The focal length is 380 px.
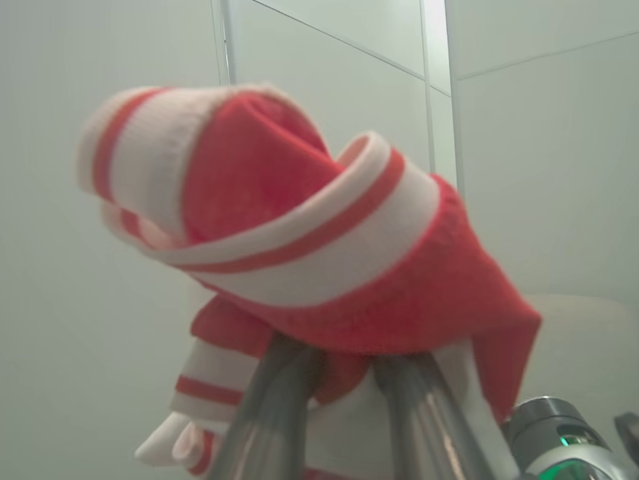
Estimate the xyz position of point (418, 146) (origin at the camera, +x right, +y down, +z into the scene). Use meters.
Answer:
(0.360, -0.342, 1.349)

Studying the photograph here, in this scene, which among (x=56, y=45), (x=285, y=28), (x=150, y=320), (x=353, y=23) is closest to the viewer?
(x=56, y=45)

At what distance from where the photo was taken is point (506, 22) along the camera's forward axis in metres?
1.129

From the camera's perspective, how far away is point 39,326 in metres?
0.562

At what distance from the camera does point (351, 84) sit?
1047mm

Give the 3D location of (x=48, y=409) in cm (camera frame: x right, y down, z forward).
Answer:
(-39.4, 24.7, 57.2)

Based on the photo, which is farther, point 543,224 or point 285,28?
point 543,224

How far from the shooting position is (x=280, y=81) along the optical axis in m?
0.862

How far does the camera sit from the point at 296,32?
2.910ft

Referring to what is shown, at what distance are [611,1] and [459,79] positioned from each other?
0.472 m

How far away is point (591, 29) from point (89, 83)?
1.273 meters

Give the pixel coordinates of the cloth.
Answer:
(321, 224)

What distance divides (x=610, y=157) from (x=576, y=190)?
13.1 cm

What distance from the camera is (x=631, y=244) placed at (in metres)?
1.051

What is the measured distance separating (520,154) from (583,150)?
0.183 metres

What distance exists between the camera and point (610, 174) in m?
1.049

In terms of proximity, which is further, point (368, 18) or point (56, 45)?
point (368, 18)

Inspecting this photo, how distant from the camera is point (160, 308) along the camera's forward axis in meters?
0.705
